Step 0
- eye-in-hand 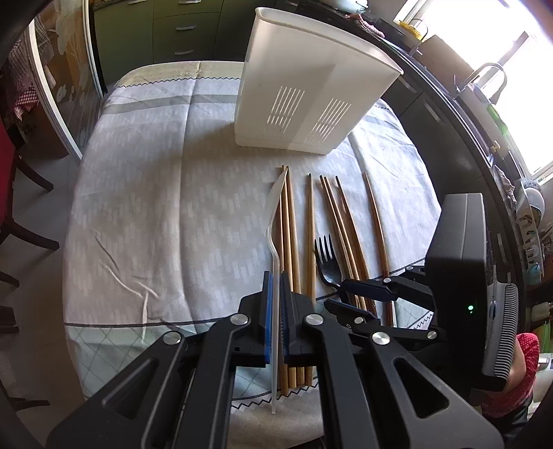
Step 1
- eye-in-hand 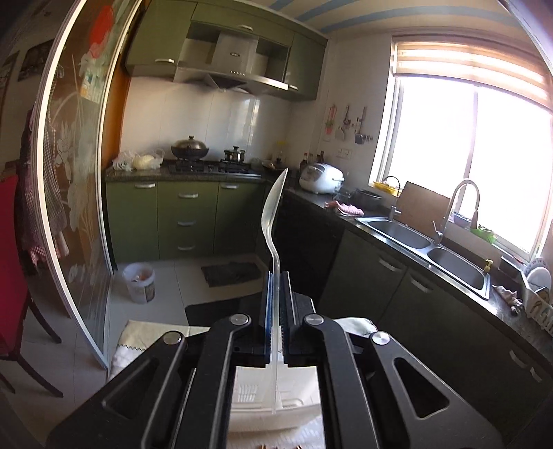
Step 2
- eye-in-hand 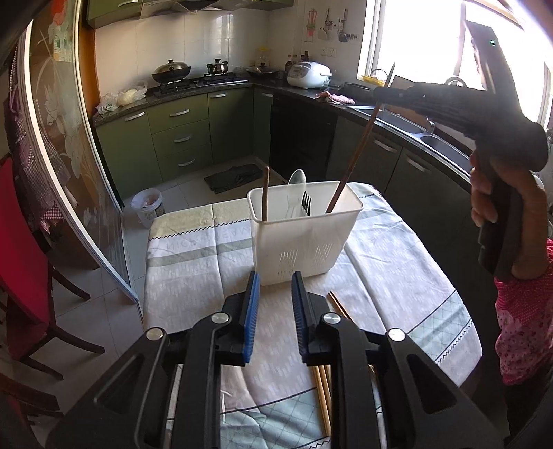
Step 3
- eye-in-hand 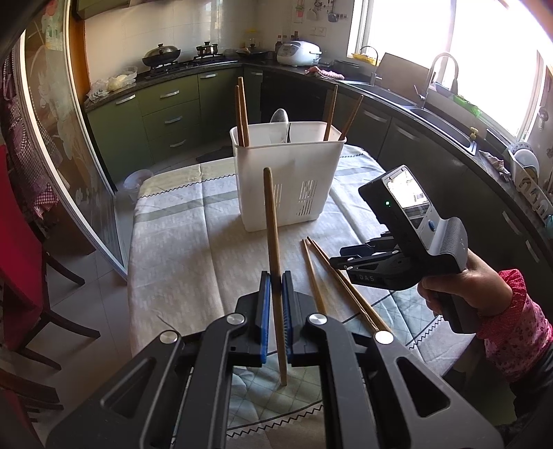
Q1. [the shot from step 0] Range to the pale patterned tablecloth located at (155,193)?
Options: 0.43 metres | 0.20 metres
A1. 0.20 metres

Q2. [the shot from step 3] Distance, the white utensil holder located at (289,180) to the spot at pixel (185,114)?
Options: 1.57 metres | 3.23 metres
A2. 1.57 metres

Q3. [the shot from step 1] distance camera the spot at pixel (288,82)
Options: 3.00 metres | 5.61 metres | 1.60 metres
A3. 1.60 metres

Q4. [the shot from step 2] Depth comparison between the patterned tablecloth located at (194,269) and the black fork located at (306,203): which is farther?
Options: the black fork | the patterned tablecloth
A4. the patterned tablecloth

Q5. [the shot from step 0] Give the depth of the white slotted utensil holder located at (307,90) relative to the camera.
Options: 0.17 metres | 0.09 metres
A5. 0.17 metres

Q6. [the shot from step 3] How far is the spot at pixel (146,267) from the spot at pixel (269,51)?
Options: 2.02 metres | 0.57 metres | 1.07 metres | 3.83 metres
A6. 2.02 metres

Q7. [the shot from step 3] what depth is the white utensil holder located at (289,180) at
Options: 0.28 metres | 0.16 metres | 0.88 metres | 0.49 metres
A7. 0.28 metres

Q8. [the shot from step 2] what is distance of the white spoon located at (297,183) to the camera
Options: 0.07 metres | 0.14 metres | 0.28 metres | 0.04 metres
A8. 0.28 metres

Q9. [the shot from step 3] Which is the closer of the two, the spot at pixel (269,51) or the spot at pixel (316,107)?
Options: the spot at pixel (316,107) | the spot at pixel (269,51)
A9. the spot at pixel (316,107)

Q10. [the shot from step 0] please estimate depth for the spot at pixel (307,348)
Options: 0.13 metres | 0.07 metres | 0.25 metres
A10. 0.07 metres

